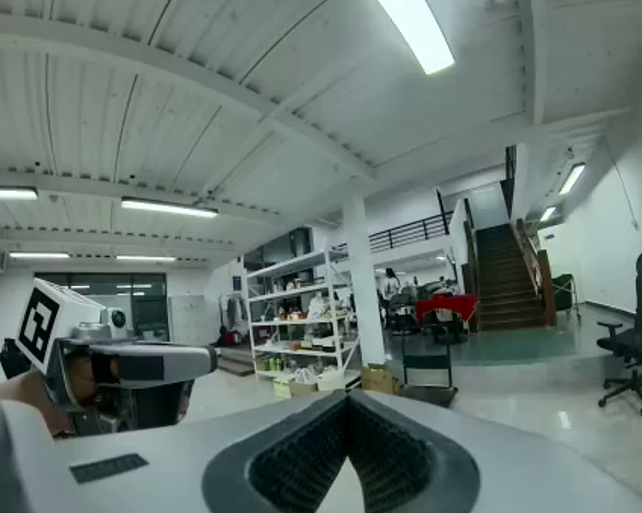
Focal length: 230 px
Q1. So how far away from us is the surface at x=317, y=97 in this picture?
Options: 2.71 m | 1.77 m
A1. 1.77 m

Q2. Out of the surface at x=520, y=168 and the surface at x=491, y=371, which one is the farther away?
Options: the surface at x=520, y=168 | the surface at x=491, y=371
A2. the surface at x=520, y=168

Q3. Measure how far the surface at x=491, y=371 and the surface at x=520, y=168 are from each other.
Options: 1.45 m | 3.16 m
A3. 3.16 m

